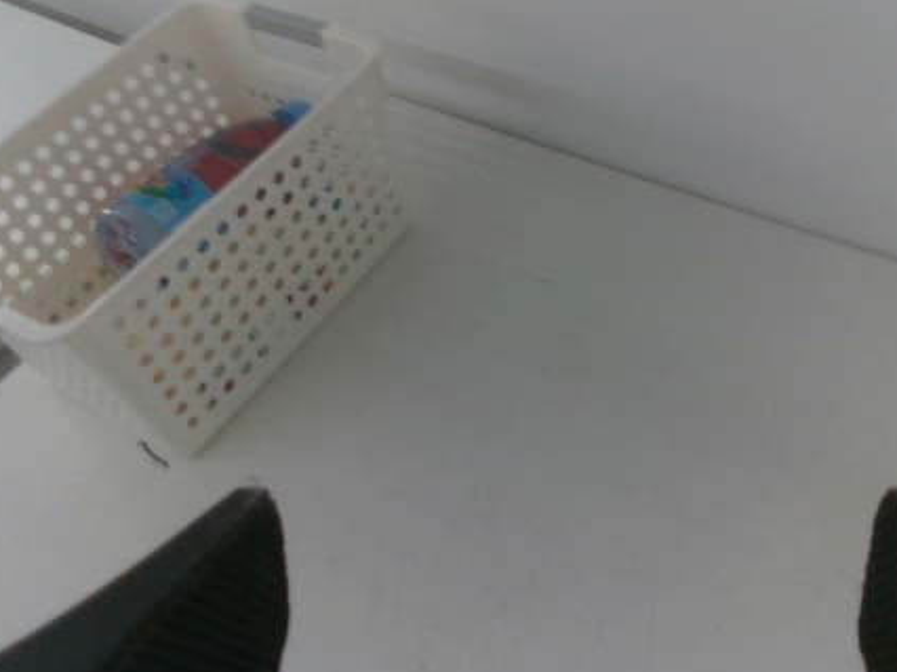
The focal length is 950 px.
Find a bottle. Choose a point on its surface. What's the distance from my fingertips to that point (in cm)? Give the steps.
Where the fingertips would meet: pixel (577, 559), depth ≈ 11.9 cm
Bottle: pixel (161, 203), depth ≈ 61.3 cm
Ahead = object depth − fingertip depth = 61.3 − 11.9 = 49.4 cm
Right of the fingertips ≈ -24.0 cm
Down from the fingertips ≈ -9.7 cm
Distance = √(ahead² + right² + down²) = √(49.4² + (-24.0)² + (-9.7)²) = 55.8 cm
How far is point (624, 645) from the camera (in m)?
0.47
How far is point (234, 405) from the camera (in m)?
0.60
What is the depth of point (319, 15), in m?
0.79
